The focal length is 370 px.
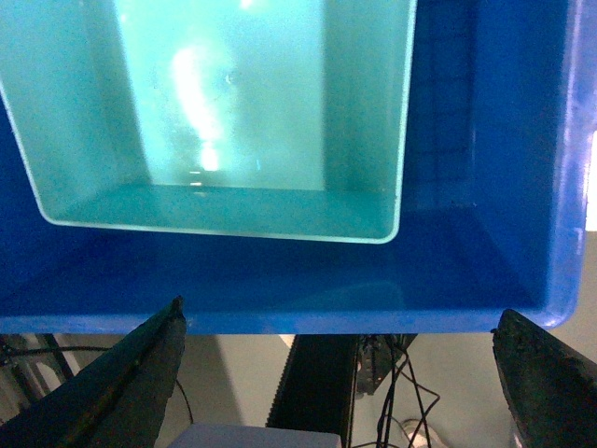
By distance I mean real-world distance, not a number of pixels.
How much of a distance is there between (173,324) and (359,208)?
24.9 centimetres

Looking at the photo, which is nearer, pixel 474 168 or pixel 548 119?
pixel 548 119

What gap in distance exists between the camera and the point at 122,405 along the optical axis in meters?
0.07

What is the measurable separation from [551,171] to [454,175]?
145 mm

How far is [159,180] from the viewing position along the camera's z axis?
1.302ft

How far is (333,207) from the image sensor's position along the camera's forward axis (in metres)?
0.33

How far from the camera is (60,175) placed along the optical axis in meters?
0.33

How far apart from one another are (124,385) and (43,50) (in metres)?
0.35

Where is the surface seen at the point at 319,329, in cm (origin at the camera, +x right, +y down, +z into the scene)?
(1.1, 6.6, 25.3)

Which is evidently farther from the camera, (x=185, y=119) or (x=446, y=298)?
(x=185, y=119)

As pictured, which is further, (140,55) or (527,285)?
(140,55)

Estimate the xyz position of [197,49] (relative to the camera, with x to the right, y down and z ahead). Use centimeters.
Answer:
(-9.8, -16.8, 34.4)

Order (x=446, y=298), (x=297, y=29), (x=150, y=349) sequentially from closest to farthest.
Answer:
(x=150, y=349) < (x=446, y=298) < (x=297, y=29)

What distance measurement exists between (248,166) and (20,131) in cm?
18.6

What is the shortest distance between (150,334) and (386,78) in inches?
11.48

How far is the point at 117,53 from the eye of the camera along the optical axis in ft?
1.17

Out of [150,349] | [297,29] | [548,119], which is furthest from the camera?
[297,29]

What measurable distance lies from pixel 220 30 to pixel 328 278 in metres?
0.24

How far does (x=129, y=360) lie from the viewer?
7.2 centimetres

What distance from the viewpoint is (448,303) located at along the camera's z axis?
0.789ft

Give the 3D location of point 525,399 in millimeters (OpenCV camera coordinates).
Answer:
(50, 38, 84)

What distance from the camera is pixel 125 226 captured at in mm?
309

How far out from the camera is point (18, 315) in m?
0.28
